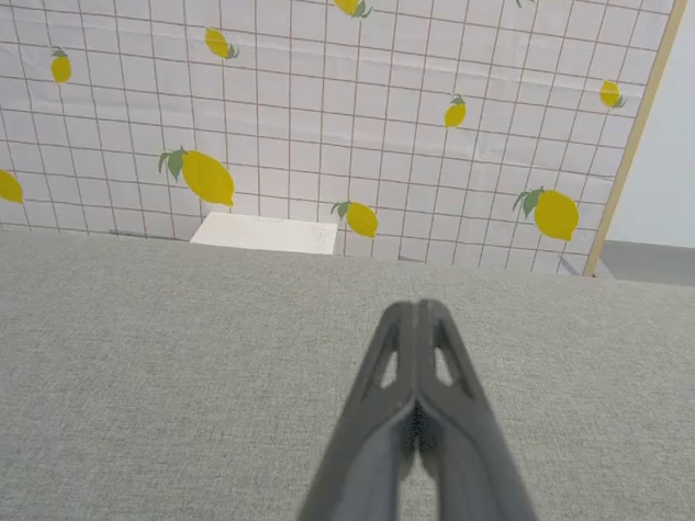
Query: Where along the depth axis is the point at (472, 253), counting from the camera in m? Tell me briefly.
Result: It's roughly 0.956 m from the lens.
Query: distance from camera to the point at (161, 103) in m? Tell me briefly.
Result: Its depth is about 0.865 m.
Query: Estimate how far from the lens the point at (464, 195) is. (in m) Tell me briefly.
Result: Around 0.906 m.
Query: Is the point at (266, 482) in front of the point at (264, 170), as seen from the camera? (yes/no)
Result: Yes.
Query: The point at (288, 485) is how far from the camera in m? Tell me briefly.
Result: Approximately 0.230 m.
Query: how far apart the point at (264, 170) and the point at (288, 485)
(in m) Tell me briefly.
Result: Best guess: 0.731 m.
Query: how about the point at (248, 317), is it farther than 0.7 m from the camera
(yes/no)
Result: No.
